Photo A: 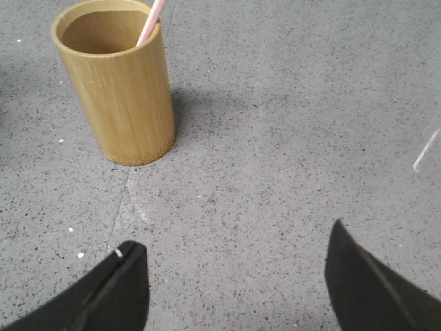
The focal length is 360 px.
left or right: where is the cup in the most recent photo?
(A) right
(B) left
B
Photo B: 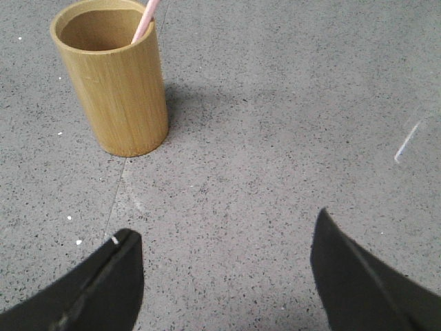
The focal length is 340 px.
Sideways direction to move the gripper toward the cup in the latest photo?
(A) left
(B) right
A
